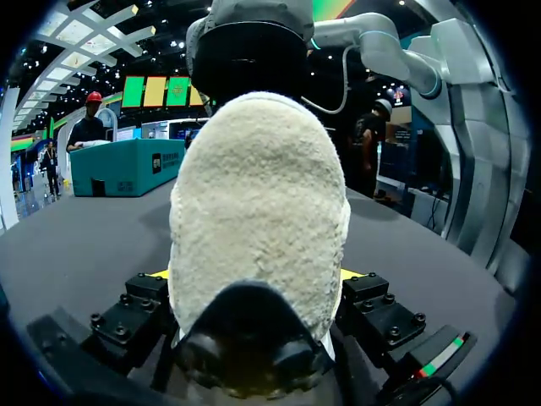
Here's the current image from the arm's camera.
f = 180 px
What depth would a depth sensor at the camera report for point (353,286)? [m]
0.067m
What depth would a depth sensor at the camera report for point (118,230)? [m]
0.196m
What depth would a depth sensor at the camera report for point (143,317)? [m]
0.044m
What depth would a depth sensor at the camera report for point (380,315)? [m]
0.047m
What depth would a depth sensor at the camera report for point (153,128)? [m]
4.008m
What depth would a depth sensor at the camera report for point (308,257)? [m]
0.053m
